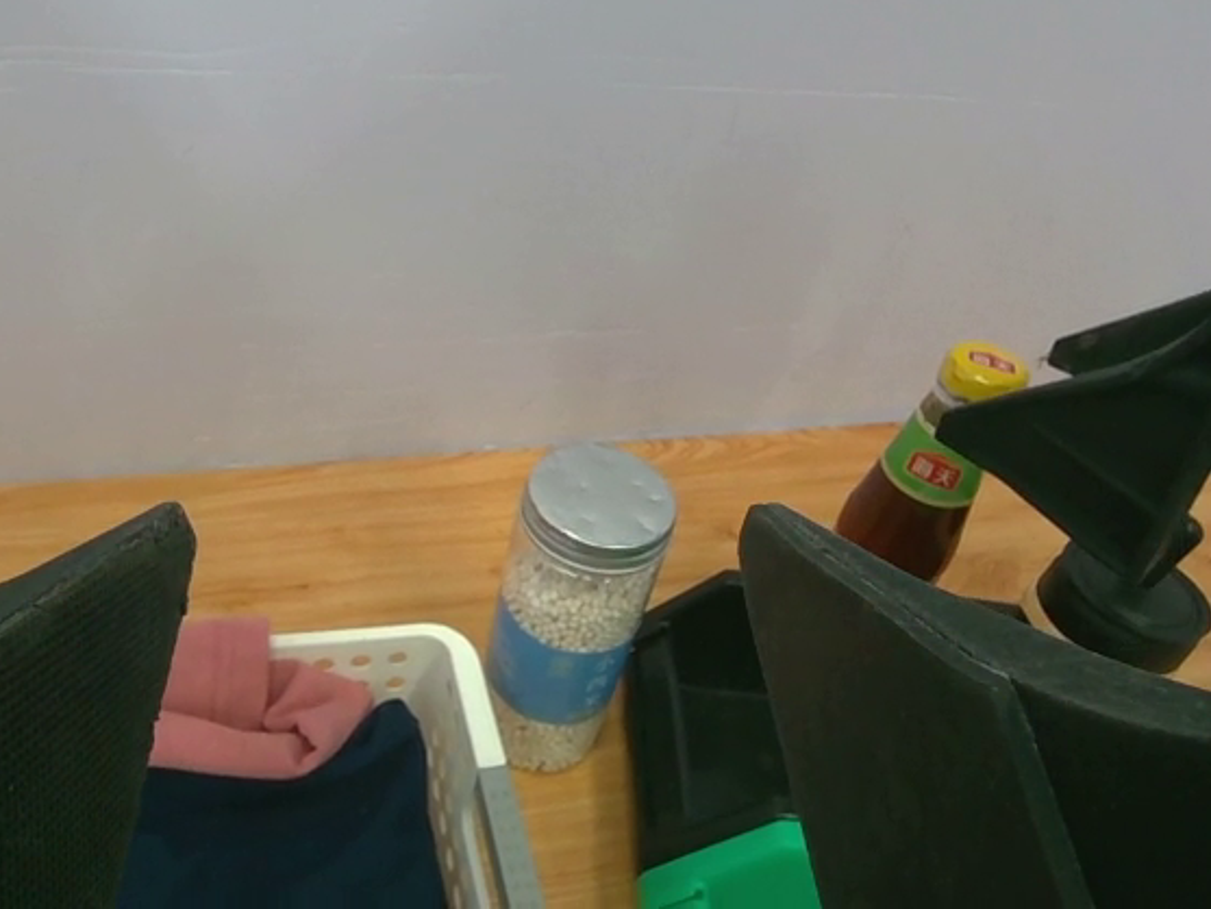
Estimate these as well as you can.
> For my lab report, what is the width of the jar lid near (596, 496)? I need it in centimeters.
The jar lid near (596, 496): about 5.5cm.
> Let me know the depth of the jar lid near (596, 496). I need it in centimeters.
35.2cm, roughly.
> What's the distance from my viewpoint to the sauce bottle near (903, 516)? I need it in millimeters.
The depth is 416mm.
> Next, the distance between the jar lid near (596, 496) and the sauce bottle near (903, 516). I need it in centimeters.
Somewhere around 15.9cm.
